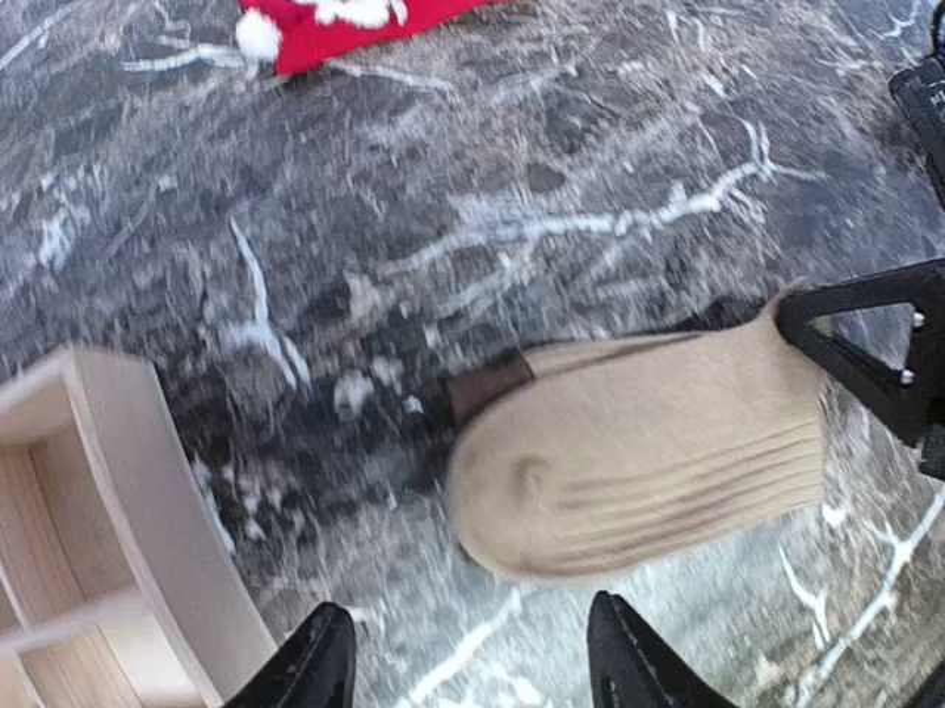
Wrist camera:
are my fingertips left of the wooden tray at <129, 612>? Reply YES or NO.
NO
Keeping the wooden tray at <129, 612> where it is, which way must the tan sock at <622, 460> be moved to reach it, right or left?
left
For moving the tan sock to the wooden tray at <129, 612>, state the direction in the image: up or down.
down
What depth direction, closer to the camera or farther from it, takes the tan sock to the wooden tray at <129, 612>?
closer
